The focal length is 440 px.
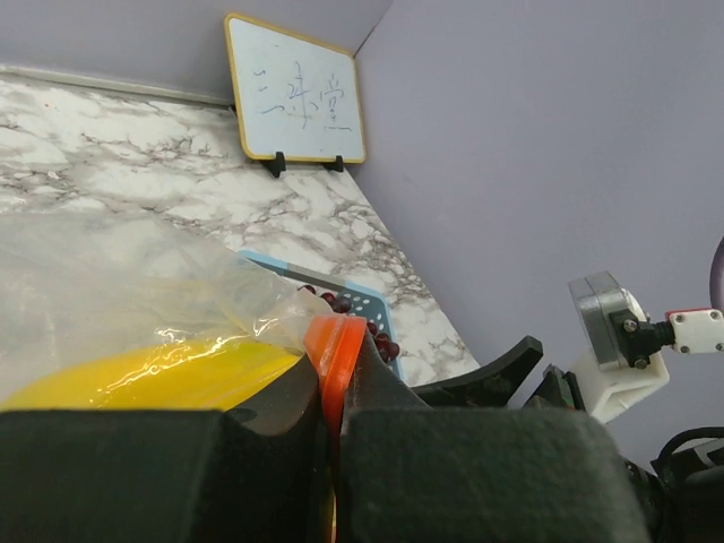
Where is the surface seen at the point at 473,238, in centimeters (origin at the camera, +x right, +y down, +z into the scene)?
(19.0, -7.0, 78.8)

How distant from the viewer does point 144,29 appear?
597mm

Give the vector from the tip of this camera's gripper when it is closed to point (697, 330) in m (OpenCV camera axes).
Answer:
(0.159, 0.006, 0.051)

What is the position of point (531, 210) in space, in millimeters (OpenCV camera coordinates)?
(268, -108, 719)

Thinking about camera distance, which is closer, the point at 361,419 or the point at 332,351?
the point at 361,419

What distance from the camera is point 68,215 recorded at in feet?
1.520

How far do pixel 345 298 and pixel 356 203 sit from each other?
1.074 feet

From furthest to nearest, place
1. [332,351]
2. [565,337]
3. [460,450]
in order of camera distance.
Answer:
[565,337] → [332,351] → [460,450]

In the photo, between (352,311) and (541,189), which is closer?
(352,311)

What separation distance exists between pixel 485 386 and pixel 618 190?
50.1 cm

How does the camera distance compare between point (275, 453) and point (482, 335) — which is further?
point (482, 335)

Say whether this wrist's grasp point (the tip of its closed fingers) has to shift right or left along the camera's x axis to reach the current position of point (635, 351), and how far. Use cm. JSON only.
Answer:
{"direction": "right", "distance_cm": 13.7}

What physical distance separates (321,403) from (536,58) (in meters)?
0.741

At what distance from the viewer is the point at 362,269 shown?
28.51 inches

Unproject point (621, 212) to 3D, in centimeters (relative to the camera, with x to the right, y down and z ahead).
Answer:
(37.1, -9.5, 63.9)

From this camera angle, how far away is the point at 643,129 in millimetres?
604

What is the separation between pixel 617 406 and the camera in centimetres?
22.4

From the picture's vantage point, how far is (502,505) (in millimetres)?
29

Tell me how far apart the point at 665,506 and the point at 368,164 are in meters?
0.775

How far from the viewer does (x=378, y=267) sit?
2.480 ft

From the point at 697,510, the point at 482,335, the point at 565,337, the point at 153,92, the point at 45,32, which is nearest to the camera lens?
the point at 697,510

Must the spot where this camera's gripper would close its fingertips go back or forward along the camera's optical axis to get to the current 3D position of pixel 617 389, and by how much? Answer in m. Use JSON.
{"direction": "forward", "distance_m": 0.072}

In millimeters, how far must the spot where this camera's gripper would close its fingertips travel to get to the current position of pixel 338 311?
376

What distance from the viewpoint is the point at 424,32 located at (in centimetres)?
77.8

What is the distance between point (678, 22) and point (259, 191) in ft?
1.981

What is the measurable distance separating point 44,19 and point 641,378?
69.9 centimetres

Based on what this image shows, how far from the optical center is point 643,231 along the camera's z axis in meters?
0.625
